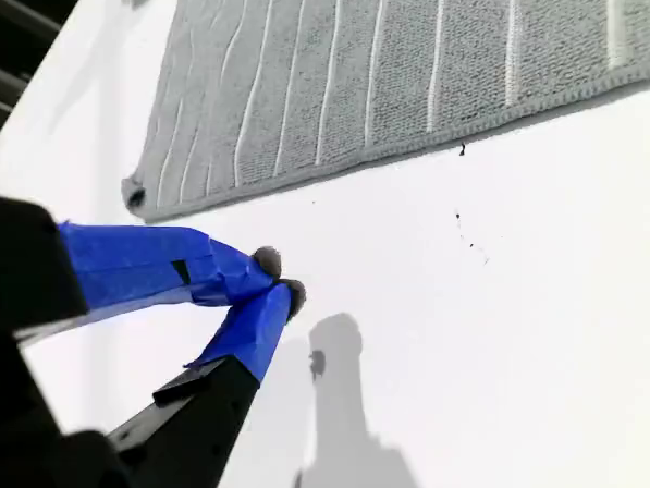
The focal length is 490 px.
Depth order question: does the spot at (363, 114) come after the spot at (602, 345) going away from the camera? Yes
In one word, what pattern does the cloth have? Striped
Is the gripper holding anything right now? No, its fingertips are close together, but no object can be seen between them.
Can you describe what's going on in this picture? A black gripper with blue wrapping on its fingers reaches over a bright white surface from the left. A grey cloth with pale lines lies flat across the top of the view. A grey shadow falls on the surface near the bottom, and there are a few small dark specks on the white.
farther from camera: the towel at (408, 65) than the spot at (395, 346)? Yes
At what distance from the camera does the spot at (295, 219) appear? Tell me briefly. About 168 mm from the camera.
